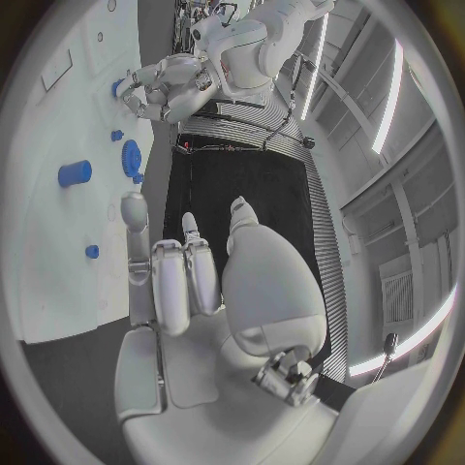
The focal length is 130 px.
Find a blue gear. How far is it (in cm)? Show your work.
Position in the image: (131, 157)
Endpoints: (131, 139), (131, 176)
Size in pixels = 176 - 139 = 37 px
Actual size ≈ 6.0 cm
Depth = focal length * actual size / size in pixels = 130 * 6.0 / 37 = 21.1 cm
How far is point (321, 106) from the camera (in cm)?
201.0
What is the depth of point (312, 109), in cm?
226.2
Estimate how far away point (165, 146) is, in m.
0.465
